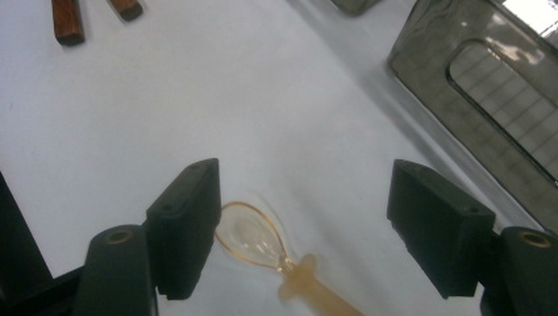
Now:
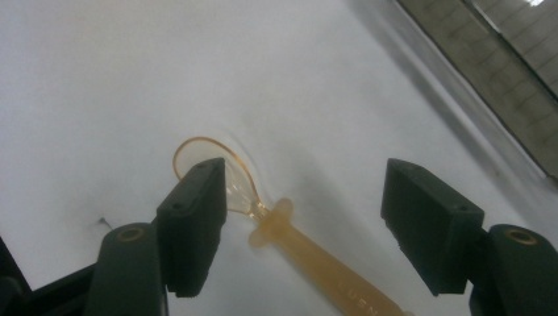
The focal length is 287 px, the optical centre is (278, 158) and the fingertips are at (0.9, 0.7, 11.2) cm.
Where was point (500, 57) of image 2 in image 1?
[489, 127]
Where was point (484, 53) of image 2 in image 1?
[475, 123]
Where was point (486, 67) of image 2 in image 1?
[478, 134]
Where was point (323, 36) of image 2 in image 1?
[336, 108]
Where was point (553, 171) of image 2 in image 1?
[551, 227]
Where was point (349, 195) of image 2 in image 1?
[366, 249]
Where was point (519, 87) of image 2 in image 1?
[507, 151]
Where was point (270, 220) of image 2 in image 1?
[297, 273]
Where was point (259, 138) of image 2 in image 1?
[285, 200]
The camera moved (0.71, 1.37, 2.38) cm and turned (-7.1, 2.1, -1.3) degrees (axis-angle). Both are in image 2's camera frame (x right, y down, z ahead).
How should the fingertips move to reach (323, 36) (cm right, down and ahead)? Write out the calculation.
In image 1: (336, 108)
Lens distortion: small
Without the rotation = (336, 108) rotated by (7.1, -2.1, 1.3) degrees = (328, 72)
Shift in y = 72 - 36 = 36 px
Pixels from centre = 72 - 158 = -86 px
Depth = (focal length · move down - pixels from centre · move ahead) / shift = (287 · 1.37 - (-86) · 2.38) / 36 = (393.19 - (-204.68)) / 36 = 597.87 / 36 = 16.6 cm
Right of the camera = (x - centre x) · depth / focal length = (323 - 278) · 16.6 / 287 = 2.6 cm
Down from the camera = (y - centre y) · depth / focal length = (36 - 158) · 16.6 / 287 = -7.1 cm
Offset = (right, down, depth) - fingertips = (2.6, -7.1, 16.6) - (0.9, 0.7, 11.2) = (1.7, -7.8, 5.4) cm
Would closing now pinch that exact spot? no
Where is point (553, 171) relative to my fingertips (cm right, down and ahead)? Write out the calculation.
In image 1: (551, 227)
Lens distortion: small
Without the rotation = (551, 227) rotated by (7.1, -2.1, 1.3) degrees = (525, 194)
Shift in x = 525 - 553 = -28 px
Pixels from centre = 525 - 278 = 247 px
Depth = (focal length · move right - pixels from centre · move ahead) / shift = (287 · 0.71 - 247 · 2.38) / (-28) = (203.77 - 587.86) / (-28) = -384.09 / (-28) = 13.7 cm
Right of the camera = (x - centre x) · depth / focal length = (553 - 278) · 13.7 / 287 = 13.1 cm
Down from the camera = (y - centre y) · depth / focal length = (171 - 158) · 13.7 / 287 = 0.6 cm
Offset = (right, down, depth) - fingertips = (13.1, 0.6, 13.7) - (0.9, 0.7, 11.2) = (12.2, -0.1, 2.5) cm
Would closing now pinch that exact spot? no
